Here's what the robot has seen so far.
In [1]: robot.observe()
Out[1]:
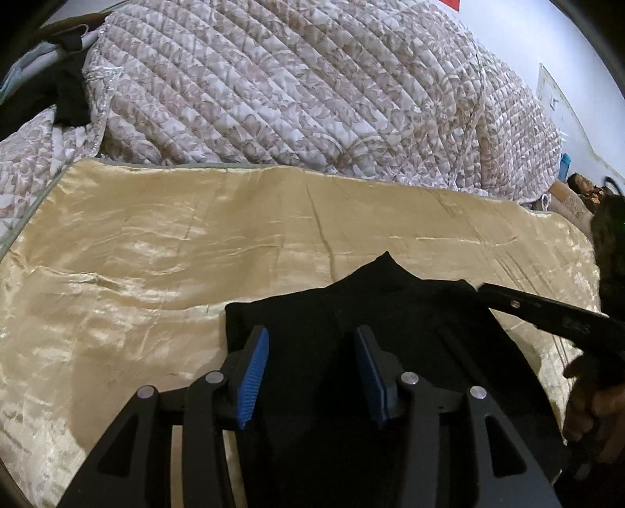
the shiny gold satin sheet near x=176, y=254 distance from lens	20.2 cm
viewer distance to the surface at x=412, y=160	44.1 cm
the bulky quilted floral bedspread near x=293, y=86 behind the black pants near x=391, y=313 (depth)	17.6 cm
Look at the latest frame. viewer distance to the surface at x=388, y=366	8.3 cm
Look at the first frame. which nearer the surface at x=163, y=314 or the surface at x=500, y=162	the surface at x=163, y=314
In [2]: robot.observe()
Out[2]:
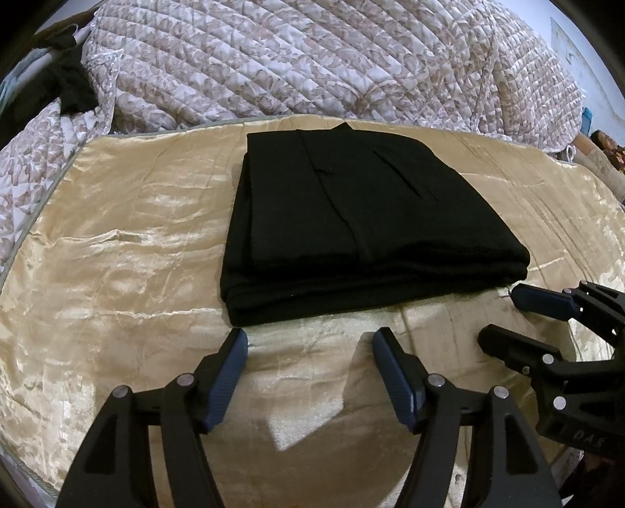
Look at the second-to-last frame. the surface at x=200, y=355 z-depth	13.5 cm
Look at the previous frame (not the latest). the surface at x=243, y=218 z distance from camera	25.6 cm
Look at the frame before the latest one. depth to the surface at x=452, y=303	16.4 cm
